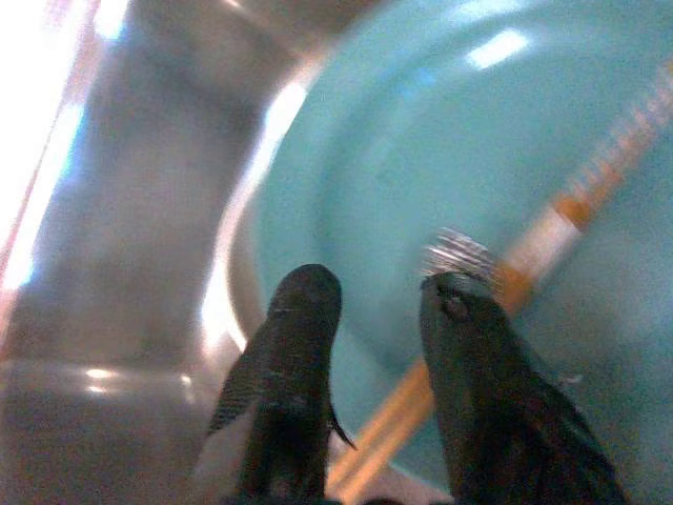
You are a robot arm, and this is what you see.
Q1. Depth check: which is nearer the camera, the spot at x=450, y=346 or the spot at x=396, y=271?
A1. The spot at x=450, y=346.

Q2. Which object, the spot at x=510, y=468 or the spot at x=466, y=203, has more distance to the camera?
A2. The spot at x=466, y=203.

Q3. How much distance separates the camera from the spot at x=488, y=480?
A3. Approximately 0.065 metres.

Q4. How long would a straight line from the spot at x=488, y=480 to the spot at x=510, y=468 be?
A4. Approximately 0.004 metres.

